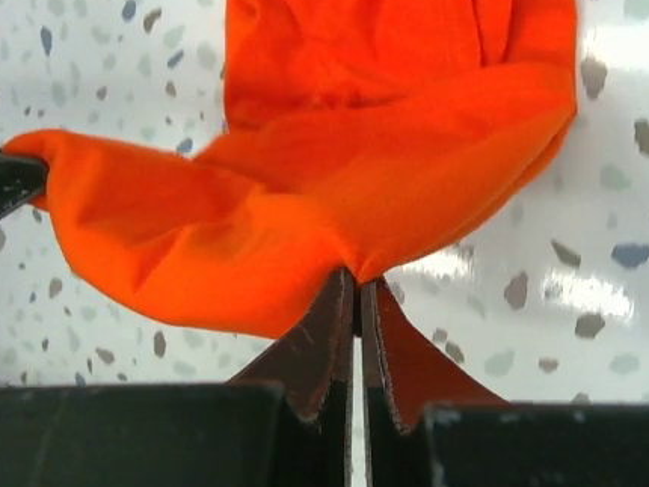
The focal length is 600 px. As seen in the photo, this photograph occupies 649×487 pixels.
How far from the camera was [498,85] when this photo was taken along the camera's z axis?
0.268m

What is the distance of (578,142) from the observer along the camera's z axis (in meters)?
0.282

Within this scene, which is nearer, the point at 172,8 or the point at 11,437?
the point at 11,437

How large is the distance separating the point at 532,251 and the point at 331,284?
0.200 meters

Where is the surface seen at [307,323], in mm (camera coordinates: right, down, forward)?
(-3, 14, 107)

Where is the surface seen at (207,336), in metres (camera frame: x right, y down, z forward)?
(-0.081, 0.065, 0.425)

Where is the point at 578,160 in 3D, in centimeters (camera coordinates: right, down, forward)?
(12.6, -4.1, 28.4)

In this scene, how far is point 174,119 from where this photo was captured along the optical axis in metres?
0.407

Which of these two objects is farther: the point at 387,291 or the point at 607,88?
the point at 607,88

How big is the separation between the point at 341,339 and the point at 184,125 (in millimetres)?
333

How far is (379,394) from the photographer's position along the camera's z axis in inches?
3.00

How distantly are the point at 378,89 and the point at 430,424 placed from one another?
0.970 feet

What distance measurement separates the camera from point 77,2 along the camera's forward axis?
1.422 ft

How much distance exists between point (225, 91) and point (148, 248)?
0.179 m

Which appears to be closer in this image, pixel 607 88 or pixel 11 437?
pixel 11 437

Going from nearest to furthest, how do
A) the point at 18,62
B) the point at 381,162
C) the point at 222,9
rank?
the point at 381,162, the point at 222,9, the point at 18,62

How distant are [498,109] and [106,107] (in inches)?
11.60

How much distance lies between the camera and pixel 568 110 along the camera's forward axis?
262mm

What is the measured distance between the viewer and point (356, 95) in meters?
0.320

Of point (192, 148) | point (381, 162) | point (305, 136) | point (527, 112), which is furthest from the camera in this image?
point (192, 148)

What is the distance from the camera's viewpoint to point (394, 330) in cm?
10.2

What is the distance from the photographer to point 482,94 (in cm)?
27.1

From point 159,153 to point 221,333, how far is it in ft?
0.586
